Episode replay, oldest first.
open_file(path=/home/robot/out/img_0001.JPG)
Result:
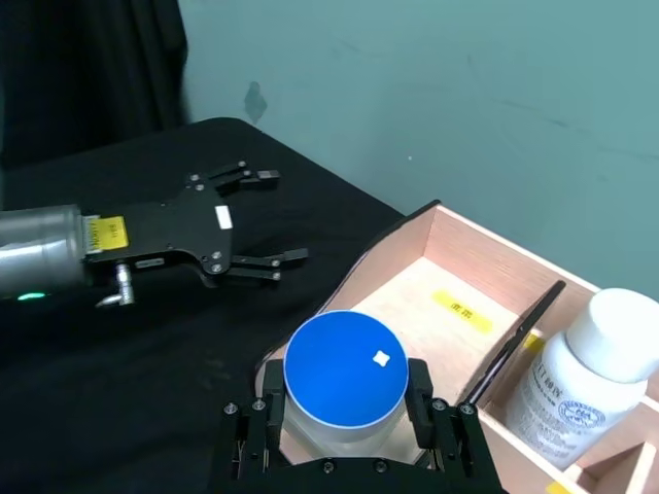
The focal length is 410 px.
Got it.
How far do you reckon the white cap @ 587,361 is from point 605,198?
256 mm

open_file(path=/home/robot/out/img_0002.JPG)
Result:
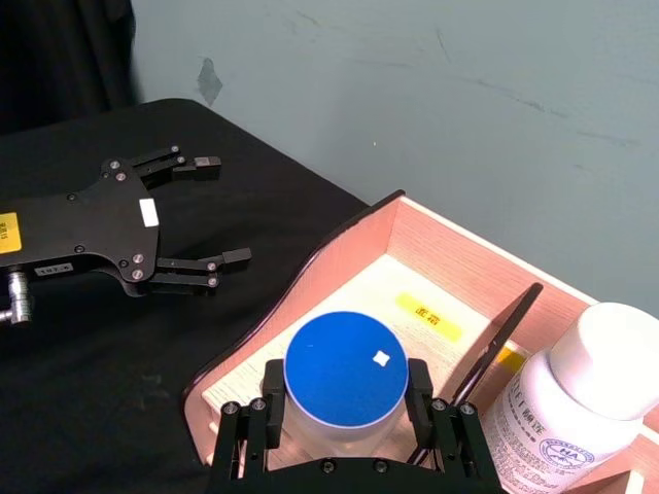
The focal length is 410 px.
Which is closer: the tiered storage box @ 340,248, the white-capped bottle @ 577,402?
The white-capped bottle

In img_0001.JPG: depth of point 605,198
369 mm

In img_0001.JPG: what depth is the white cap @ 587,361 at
178 mm

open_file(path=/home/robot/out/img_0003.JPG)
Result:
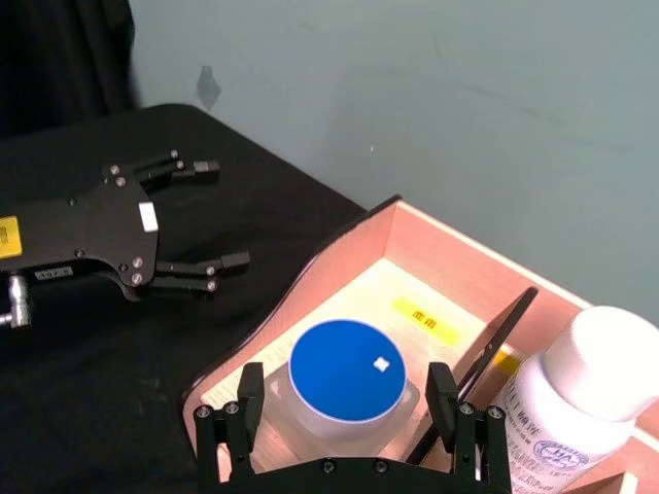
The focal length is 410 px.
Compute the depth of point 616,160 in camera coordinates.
315 mm

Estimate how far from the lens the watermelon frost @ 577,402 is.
146 mm

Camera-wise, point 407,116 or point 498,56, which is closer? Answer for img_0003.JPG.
Point 498,56

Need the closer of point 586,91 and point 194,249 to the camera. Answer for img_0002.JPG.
Point 586,91

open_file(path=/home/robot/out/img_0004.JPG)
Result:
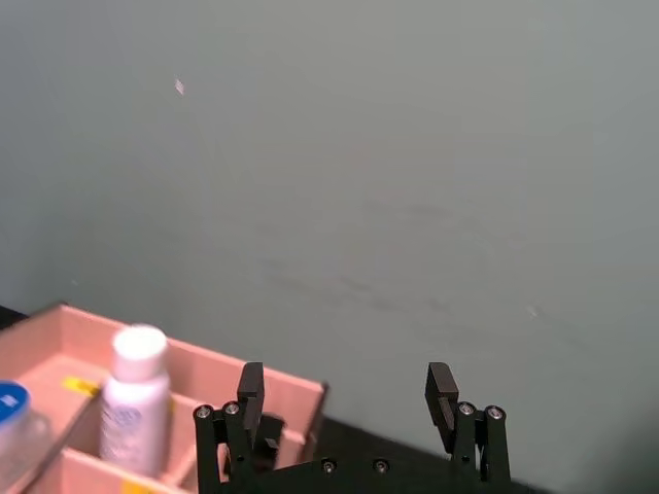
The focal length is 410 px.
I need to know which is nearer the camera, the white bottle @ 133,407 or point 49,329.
The white bottle @ 133,407

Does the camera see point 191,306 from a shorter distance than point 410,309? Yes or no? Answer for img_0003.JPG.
No

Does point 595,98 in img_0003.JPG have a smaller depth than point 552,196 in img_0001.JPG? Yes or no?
Yes

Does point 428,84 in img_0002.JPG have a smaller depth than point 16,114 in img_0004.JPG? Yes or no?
Yes

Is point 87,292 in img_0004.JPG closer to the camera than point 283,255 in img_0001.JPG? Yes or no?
No

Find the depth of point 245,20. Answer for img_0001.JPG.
639 mm

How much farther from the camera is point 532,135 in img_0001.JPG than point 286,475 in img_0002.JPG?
285 mm

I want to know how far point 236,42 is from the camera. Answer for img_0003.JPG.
563 mm

